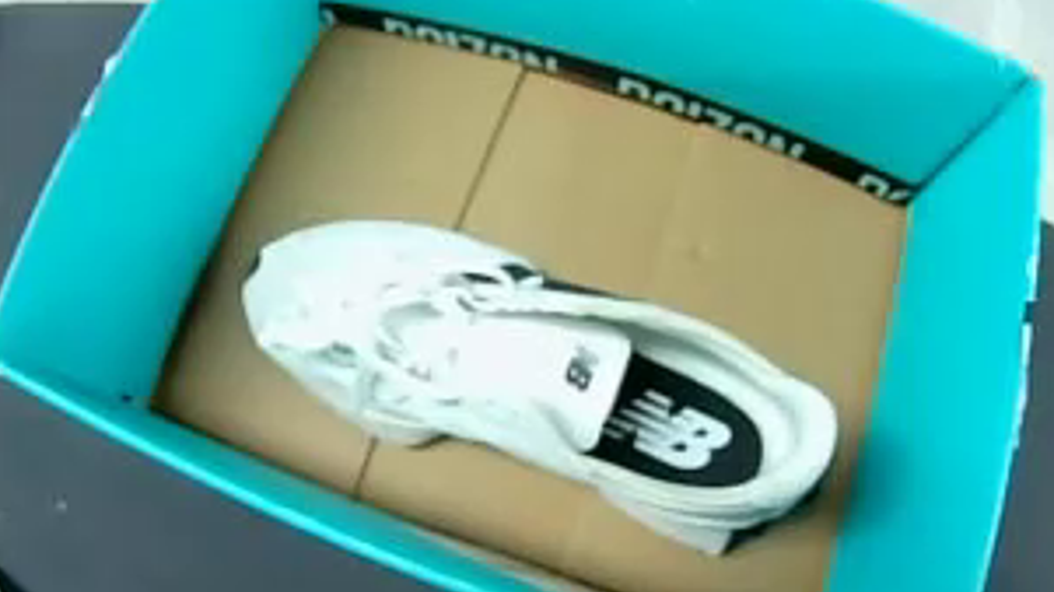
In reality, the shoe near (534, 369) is 0.073 meters wide.
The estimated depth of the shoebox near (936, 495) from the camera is 0.282 meters.
